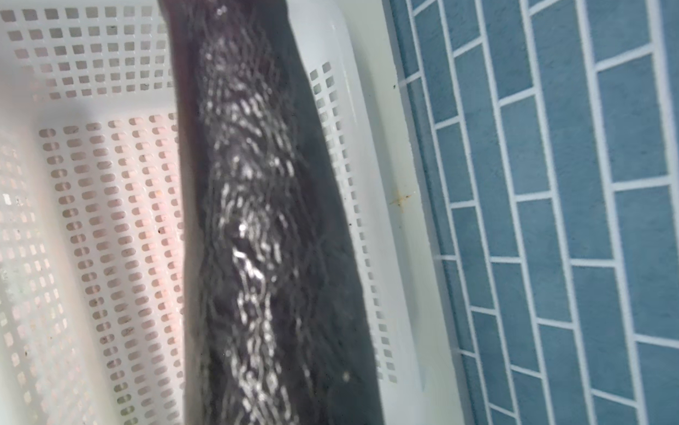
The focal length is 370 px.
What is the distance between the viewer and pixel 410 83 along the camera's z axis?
501 mm

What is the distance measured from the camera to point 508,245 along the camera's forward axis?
0.443 meters

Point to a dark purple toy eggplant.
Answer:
[249, 239]

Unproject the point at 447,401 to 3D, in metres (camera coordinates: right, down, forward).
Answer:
(0.129, 0.219, 0.469)

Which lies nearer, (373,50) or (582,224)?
(582,224)

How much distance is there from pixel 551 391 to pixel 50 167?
1.750 feet

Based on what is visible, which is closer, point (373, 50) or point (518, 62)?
point (518, 62)

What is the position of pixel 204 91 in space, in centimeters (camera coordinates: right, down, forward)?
(-2.8, -2.3, 7.3)

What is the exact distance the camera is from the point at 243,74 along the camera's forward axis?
0.245 feet

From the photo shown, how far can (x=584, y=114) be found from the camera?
0.363 m

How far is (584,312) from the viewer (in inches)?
15.60

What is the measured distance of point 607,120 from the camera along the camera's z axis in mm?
351

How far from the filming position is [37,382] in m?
0.176

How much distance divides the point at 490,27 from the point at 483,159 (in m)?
0.123

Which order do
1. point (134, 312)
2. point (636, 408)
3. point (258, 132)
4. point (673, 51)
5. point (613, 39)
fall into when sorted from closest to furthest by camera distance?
point (258, 132), point (134, 312), point (673, 51), point (613, 39), point (636, 408)

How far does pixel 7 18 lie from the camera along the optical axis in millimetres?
185

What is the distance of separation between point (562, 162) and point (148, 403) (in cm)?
42.3

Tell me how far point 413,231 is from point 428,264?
0.043 meters
